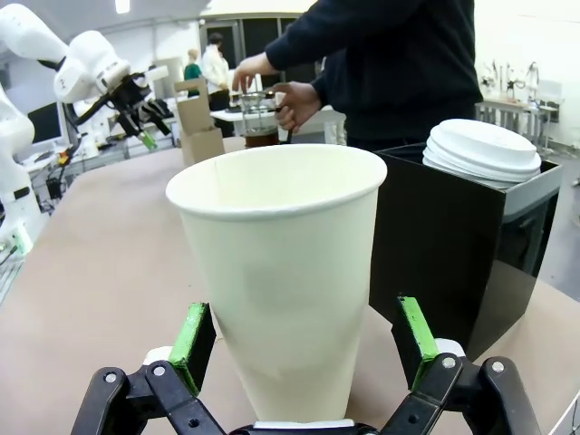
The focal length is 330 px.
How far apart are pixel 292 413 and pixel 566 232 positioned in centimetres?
287.1

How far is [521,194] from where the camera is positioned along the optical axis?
0.512 ft

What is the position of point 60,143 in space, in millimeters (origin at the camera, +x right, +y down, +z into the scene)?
(-2194, -794, 2551)

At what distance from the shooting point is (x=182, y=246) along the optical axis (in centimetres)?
43.6

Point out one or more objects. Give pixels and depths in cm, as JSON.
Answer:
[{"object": "cup", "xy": [285, 271], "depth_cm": 9.9}]

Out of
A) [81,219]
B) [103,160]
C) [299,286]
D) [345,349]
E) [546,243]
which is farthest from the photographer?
[103,160]

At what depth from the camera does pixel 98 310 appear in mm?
316

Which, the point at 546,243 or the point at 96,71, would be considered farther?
the point at 96,71

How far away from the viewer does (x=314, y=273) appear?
0.334 feet

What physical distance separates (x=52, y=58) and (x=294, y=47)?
662 millimetres

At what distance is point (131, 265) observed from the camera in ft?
1.308

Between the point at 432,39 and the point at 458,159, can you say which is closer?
the point at 458,159

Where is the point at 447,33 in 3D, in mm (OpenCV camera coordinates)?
(301, -371, 506)

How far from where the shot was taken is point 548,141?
419.5 centimetres

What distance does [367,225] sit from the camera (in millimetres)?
108

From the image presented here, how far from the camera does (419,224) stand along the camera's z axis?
0.210 metres

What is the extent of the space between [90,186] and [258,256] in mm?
906

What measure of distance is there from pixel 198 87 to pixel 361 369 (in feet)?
2.497
